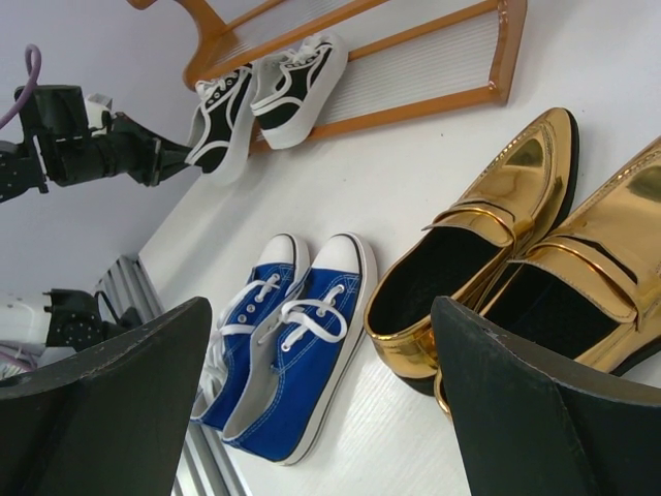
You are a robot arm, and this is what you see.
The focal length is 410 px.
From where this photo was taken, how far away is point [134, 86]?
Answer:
77.7 cm
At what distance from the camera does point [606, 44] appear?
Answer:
42.5 cm
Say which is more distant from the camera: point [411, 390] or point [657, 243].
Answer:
point [411, 390]
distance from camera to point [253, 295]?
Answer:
46.9 cm
